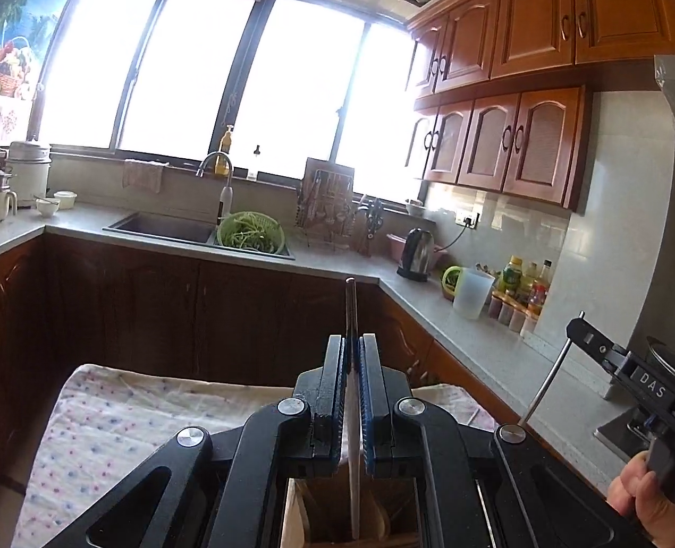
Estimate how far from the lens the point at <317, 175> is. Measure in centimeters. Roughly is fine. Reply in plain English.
Measured from the camera, the point at <317, 175> is 155 centimeters away.
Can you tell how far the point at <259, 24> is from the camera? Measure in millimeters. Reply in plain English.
From where the picture was taken, the point at <259, 24> is about 1497 millimeters away.
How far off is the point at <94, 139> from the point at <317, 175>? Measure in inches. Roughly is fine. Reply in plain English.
The direct distance between the point at <317, 175> and the point at <94, 139> works out to 55 inches.
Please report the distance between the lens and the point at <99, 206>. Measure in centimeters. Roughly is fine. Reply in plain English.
Measured from the camera, the point at <99, 206> is 135 centimeters away.
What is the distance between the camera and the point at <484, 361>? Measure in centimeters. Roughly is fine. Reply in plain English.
The distance between the lens and the point at <484, 361> is 77 centimeters.
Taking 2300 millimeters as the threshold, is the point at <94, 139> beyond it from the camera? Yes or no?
No
